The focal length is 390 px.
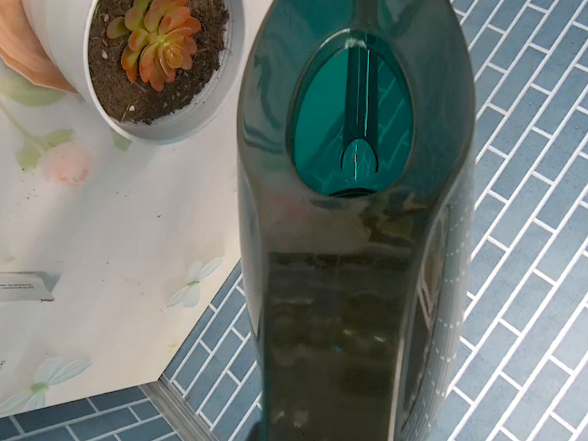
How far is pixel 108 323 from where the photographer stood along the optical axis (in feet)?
1.881

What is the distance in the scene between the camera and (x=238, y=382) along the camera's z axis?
0.748 meters

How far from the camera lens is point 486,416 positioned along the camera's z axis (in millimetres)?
598

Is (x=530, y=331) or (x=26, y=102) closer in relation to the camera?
(x=26, y=102)

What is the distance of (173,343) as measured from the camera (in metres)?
0.749

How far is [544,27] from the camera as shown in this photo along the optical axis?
0.669m

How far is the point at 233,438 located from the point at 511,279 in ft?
1.814

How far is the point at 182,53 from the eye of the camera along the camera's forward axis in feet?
0.911

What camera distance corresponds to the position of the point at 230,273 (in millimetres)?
783

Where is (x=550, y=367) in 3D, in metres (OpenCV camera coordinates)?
(0.388, 0.206, 0.579)

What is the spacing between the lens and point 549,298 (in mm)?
595

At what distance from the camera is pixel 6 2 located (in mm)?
283

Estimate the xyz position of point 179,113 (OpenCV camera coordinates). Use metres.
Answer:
(-0.093, -0.082, 0.323)

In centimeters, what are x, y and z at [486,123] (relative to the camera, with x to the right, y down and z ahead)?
(34.2, -15.9, 67.4)

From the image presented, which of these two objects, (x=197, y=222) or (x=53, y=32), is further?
(x=197, y=222)

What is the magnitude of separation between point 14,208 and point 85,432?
400 mm

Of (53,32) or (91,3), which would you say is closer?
(91,3)

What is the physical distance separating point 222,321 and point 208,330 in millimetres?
33

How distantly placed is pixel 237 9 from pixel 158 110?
0.311 feet

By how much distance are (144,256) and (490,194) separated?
1.821ft

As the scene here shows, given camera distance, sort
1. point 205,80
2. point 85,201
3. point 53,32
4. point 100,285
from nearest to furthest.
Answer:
point 53,32
point 205,80
point 85,201
point 100,285

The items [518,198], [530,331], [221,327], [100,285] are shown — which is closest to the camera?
[100,285]

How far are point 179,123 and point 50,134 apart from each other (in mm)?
133
